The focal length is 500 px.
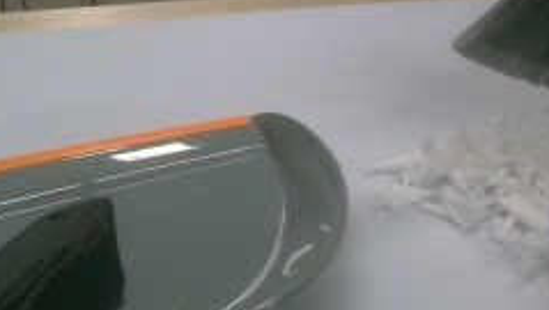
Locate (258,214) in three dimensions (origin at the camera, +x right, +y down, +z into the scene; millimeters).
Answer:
(-7, 27, 223)

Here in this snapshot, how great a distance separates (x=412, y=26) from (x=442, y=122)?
179 mm

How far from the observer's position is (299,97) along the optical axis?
322 mm

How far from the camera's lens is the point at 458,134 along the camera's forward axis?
30.4 centimetres

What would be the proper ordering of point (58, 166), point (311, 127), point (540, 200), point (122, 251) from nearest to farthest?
point (122, 251)
point (58, 166)
point (540, 200)
point (311, 127)

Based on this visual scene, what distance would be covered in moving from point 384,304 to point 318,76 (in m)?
0.198

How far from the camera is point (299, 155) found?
24.9 cm

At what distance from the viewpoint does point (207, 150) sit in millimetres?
253

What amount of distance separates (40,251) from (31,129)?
0.213m

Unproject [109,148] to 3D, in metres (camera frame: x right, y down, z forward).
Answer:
(-0.081, -0.003, 0.246)

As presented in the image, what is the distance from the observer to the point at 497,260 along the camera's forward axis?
8.44 inches

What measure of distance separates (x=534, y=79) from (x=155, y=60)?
0.232m

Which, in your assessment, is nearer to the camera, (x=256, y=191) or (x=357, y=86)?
(x=256, y=191)

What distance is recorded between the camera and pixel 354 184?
0.251 meters

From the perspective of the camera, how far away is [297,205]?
23.1cm

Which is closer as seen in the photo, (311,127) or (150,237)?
(150,237)

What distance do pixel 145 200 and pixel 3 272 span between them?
0.155 meters

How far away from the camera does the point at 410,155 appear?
28.0cm

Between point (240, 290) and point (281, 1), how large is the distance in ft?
1.383

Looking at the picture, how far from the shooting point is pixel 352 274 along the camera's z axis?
20.0cm

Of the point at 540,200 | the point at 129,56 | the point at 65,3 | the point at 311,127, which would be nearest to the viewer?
the point at 540,200

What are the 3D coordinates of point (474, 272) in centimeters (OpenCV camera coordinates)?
(8.6, 5.0, 20.8)

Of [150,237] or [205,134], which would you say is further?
[205,134]
